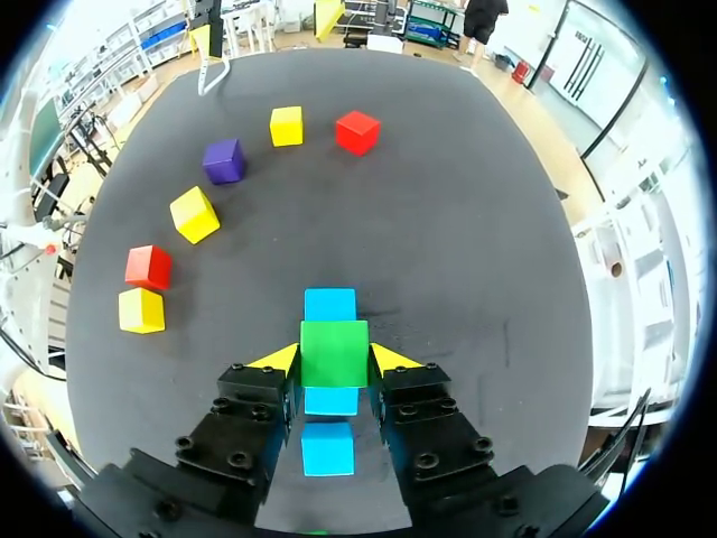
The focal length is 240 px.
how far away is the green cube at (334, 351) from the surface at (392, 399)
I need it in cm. 3.6
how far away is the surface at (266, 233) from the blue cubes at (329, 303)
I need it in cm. 8.5
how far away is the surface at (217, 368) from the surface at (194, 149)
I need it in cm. 23.8
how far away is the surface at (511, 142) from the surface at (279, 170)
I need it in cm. 33.2
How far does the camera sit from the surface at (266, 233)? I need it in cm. 18.3
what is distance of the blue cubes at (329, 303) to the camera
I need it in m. 0.137
